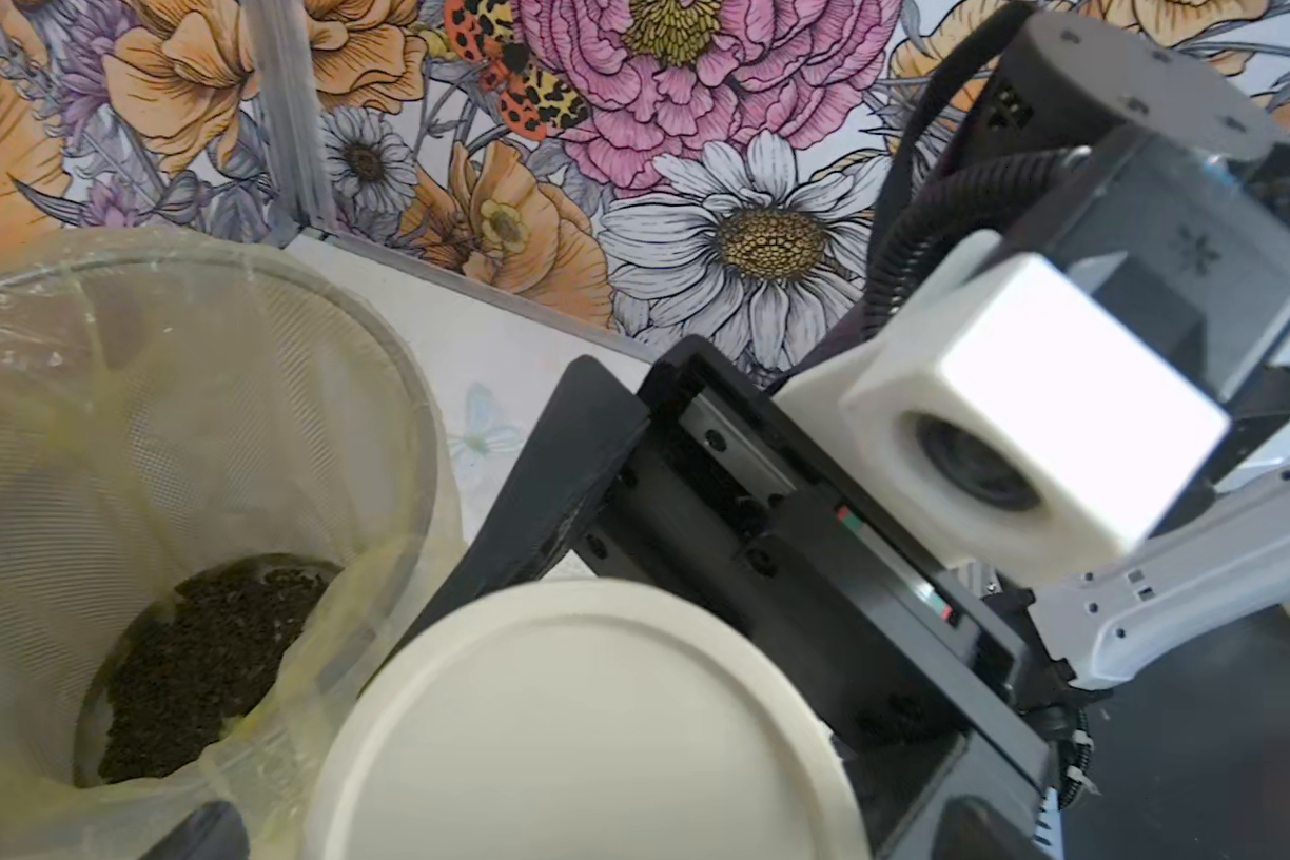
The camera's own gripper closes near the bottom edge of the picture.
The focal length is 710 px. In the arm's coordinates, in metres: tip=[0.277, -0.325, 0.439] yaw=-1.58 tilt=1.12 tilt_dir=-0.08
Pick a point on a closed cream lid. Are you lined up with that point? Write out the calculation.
Closed cream lid: pixel (584, 839)
Spot straight below the gripper: (601, 845)
Error right in the picture ≈ -0.003 m
Error up in the picture ≈ 0.000 m
Picture right, in the arm's axes = (cos(yaw), sin(yaw)) = (cos(-1.58), sin(-1.58)) = (-0.009, -1.000)
Picture up, in the arm's axes = (-sin(yaw), cos(yaw)) = (1.000, -0.009)
Move = error right × picture right + error up × picture up = -0.003 × (-0.009, -1.000) + 0.000 × (1.000, -0.009) = (0.000, 0.003) m
Target = tip + move = (0.277, -0.325) + (0.000, 0.003) = (0.277, -0.322) m
Distance to move = √(0.000² + 0.003²) = 0.003 m
Lined up (within 0.02 m)? 0.003 < 0.02, so yes
